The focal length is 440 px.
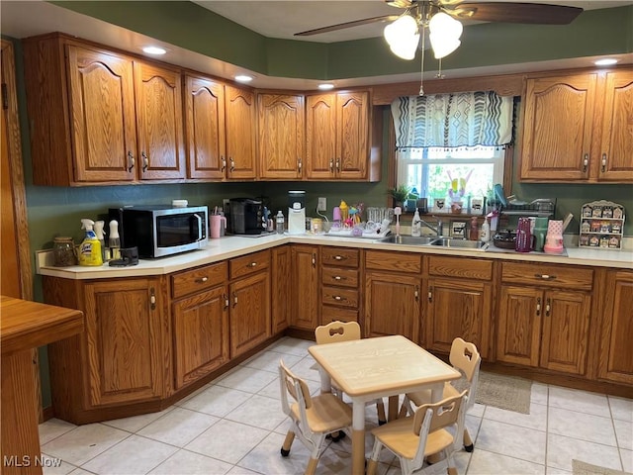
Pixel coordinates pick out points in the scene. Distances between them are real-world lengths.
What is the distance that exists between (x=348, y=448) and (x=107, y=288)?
159 cm

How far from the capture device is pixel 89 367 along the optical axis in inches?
99.0

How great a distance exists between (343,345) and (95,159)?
5.77 ft

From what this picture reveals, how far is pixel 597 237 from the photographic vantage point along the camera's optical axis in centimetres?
330

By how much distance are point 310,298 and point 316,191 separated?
112 centimetres

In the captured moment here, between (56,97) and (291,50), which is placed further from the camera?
(291,50)

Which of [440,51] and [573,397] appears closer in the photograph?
[440,51]

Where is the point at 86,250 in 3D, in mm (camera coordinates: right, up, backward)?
(-1323, -77, -2559)

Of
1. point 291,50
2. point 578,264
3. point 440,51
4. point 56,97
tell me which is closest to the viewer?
point 440,51

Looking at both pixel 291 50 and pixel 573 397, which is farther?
pixel 291 50

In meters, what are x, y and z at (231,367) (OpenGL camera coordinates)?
(-0.64, -0.99, -3.38)

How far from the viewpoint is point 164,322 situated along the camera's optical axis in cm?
267

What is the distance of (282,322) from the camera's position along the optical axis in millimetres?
3842

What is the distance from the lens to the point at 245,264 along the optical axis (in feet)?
10.9

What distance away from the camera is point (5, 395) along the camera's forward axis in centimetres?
132

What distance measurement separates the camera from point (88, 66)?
2.48 m

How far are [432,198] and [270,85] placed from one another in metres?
1.72

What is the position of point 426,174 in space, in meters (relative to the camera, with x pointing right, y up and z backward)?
(0.98, 0.56, -3.94)

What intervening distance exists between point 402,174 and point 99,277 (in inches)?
104

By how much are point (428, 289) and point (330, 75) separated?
1.88 meters

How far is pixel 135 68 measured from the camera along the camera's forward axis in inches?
108

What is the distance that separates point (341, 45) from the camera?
3.57 metres

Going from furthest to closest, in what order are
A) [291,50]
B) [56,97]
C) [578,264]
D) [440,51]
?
[291,50] → [578,264] → [56,97] → [440,51]
